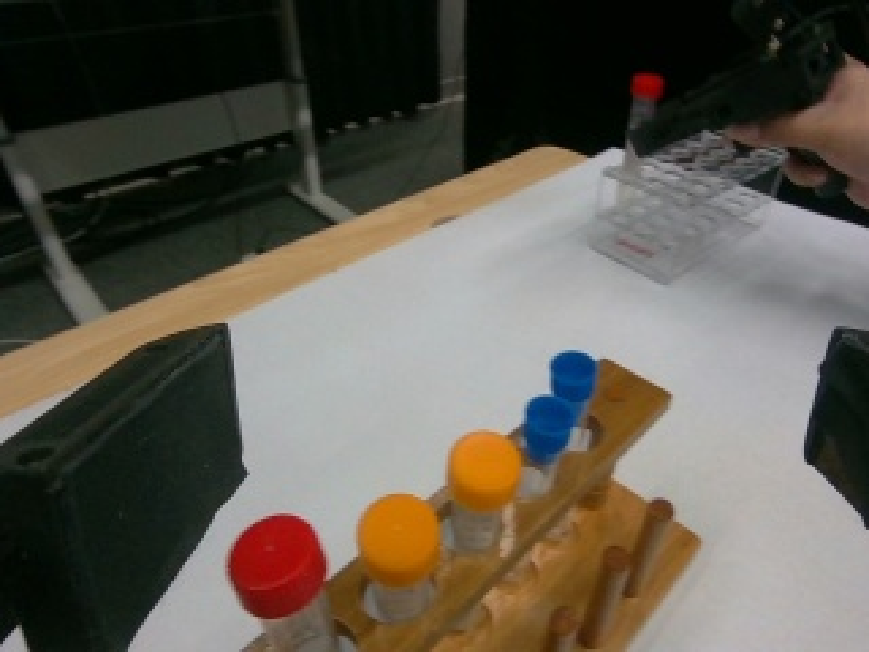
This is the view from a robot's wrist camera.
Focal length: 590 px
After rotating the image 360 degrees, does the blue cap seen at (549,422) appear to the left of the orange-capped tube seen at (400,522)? no
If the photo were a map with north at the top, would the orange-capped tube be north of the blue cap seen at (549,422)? no
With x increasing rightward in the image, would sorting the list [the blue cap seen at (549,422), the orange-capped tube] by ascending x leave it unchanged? no
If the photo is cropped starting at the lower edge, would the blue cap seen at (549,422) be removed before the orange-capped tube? no
